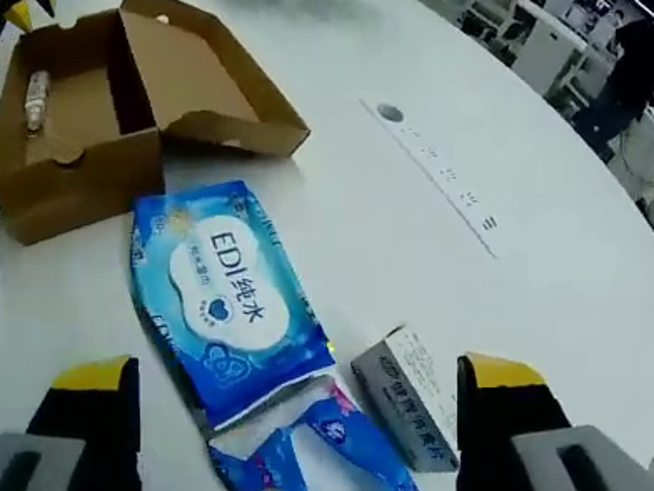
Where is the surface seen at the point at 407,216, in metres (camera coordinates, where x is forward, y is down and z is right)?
(0.382, -0.031, 0.090)

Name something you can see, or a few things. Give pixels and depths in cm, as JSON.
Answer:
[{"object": "blue wipes pack", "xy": [229, 298], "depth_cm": 24.3}, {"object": "box", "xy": [79, 156], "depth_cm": 21.0}, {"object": "grey carton", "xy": [409, 394], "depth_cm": 22.0}, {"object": "small blue pouch", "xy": [321, 473], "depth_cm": 17.6}]

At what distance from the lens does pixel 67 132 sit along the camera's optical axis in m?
0.313

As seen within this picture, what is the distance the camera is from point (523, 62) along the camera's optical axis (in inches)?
92.37

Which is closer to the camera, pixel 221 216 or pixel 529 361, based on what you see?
pixel 221 216

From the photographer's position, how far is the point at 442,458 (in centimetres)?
20.4

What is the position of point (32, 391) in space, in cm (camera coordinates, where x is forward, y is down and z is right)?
(18.4, 12.4, -22.2)

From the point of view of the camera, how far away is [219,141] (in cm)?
28.4

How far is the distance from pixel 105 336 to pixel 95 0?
74.9 centimetres

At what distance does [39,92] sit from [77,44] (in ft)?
0.321

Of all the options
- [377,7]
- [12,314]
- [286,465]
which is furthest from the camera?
[377,7]

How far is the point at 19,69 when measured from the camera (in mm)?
269

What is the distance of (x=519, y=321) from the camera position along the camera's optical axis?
345mm

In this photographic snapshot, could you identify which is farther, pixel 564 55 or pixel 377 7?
pixel 564 55

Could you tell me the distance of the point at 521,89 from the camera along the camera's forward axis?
28.67 inches

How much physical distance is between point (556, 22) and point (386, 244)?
3.417 metres

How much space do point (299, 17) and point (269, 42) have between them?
15.8 centimetres

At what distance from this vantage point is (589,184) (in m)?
0.573
